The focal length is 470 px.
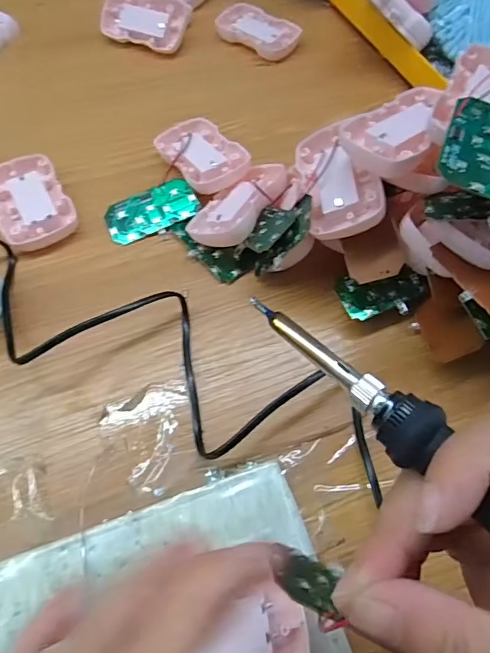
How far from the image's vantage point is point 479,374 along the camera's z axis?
1.035ft

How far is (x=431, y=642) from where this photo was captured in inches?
5.24

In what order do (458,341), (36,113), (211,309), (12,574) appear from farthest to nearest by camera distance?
(36,113) → (211,309) → (458,341) → (12,574)

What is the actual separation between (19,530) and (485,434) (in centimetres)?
26.6

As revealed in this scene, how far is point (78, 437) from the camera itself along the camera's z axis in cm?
31.1

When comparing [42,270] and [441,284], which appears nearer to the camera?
[441,284]

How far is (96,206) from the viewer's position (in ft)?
1.277

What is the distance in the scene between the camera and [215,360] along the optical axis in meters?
0.338

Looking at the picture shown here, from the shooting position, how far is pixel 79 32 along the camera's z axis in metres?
0.495

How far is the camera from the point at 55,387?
0.324 meters

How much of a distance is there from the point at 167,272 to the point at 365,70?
31.3 centimetres

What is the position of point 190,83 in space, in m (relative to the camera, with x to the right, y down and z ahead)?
(-0.056, -0.252, 0.474)

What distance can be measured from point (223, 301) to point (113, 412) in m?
0.109

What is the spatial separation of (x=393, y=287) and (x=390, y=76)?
0.264m

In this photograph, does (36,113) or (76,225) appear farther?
(36,113)

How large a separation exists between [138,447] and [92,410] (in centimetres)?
4.0

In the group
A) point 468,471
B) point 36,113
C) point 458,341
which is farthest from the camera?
point 36,113

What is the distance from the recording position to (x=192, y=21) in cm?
49.8

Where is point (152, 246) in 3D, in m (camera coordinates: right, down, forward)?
(-0.073, -0.064, 0.376)

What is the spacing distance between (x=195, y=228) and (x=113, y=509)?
20.1cm

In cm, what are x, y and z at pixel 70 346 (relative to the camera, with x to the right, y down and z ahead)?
(-12.0, 1.2, 33.4)

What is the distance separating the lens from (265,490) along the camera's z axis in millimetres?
293

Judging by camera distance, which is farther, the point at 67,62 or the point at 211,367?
the point at 67,62
